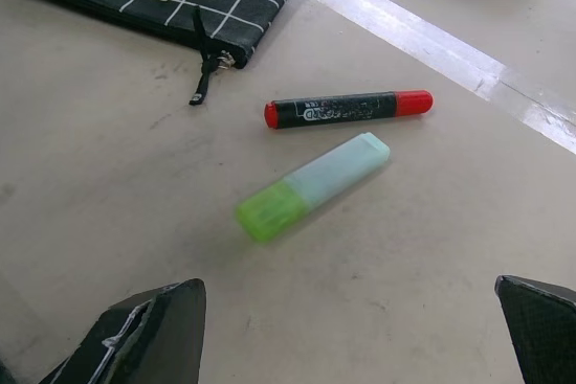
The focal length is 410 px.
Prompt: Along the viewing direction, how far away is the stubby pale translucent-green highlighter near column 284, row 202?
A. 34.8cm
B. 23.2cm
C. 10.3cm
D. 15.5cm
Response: B

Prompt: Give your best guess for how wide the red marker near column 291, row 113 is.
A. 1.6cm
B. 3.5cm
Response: A

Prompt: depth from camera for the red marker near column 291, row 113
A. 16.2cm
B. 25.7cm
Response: B

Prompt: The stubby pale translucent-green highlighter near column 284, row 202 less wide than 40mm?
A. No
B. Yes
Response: B

